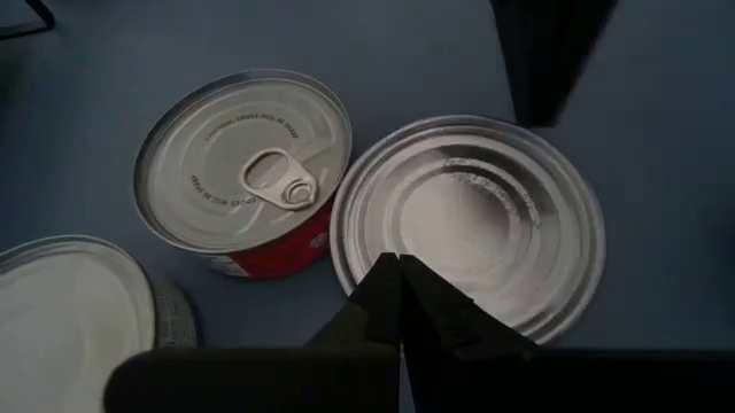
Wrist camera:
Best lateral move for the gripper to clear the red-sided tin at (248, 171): right.
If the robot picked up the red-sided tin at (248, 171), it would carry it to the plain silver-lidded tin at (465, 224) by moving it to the right in the frame.
